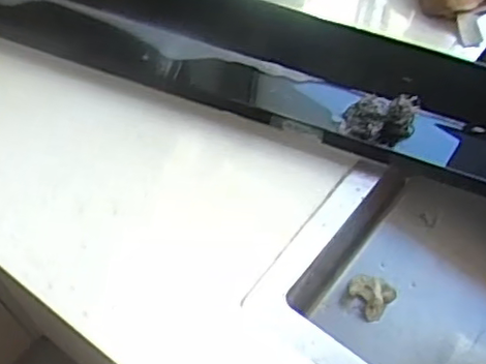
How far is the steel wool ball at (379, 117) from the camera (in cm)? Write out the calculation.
Endpoints: (341, 120), (415, 120)
Actual size ≈ 6.4 cm
Size in the image = 415 - 341 = 74 px
Focal length ≈ 660 px
Depth = focal length × actual size / size in the image = 660 × 6.4 / 74 = 57.1 cm
